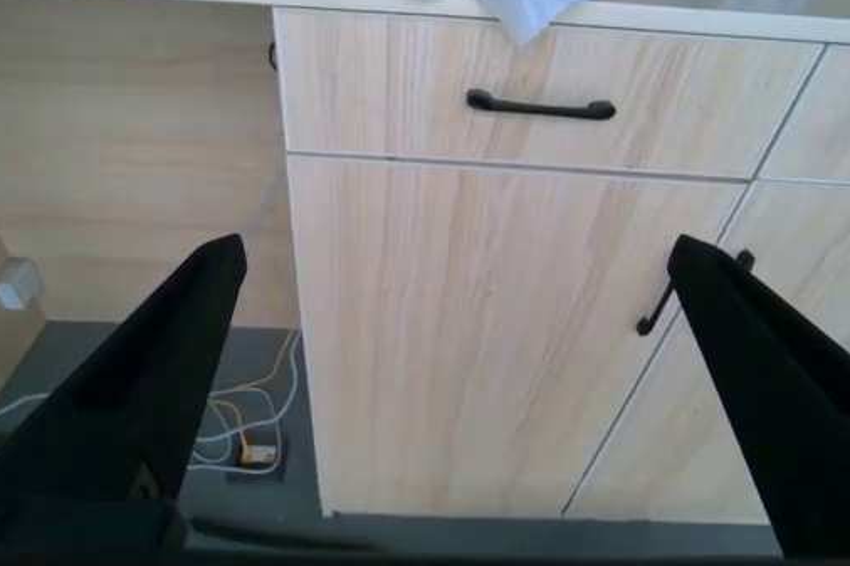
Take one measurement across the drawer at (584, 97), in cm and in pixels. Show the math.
Actual span ≈ 43.8 cm
Edge pixels: (280, 79), (787, 110)
Span in pixels = √((787 - 280)² + (110 - 79)²) = 508 px
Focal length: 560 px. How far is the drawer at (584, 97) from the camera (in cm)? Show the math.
Depth = focal length · actual span / span in pixels = 560 · 43.8 / 508 = 48.3 cm
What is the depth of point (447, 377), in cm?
73.1
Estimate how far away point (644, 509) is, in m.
1.017
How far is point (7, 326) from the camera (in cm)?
118.8
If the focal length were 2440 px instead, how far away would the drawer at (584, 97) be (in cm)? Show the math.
Depth = focal length · actual span / span in pixels = 2440 · 43.8 / 508 = 210.4 cm
